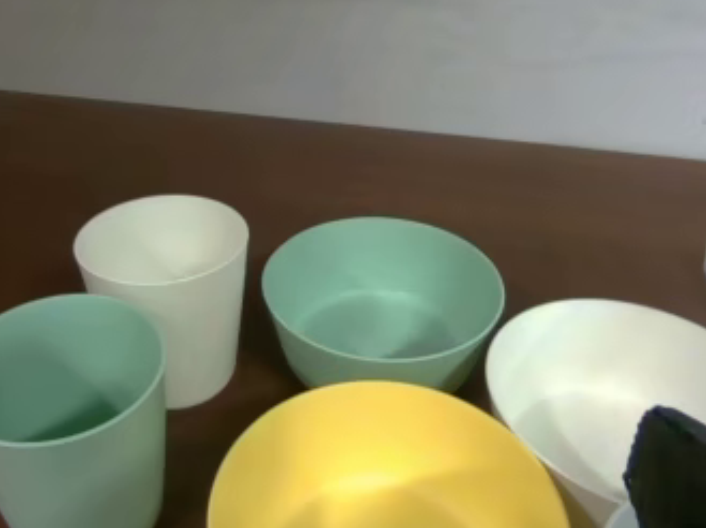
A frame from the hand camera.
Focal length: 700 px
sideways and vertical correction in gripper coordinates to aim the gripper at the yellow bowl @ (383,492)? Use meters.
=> To line the gripper up with the yellow bowl @ (383,492) in its own frame, it should move 0.032 m to the right and 0.161 m down.
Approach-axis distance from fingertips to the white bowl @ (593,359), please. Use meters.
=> The gripper's remaining advance to be level with the white bowl @ (593,359) is 0.202 m.
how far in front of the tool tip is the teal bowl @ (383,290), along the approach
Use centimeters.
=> Moving straight along its axis, the tool tip reaches the level of the teal bowl @ (383,290) after 27.4 cm.
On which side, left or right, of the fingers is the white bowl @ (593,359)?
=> Relative to my fingers, the white bowl @ (593,359) is on my right.
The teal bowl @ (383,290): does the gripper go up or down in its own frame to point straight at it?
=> For pointing at the teal bowl @ (383,290), the required vertical shift in the end effector's frame is down.
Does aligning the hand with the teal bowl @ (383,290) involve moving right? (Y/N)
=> Y
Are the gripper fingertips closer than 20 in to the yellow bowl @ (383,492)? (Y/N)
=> Y
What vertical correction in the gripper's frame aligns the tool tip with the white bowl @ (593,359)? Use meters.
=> In the tool frame, the vertical correction needed to align with the white bowl @ (593,359) is 0.146 m down.
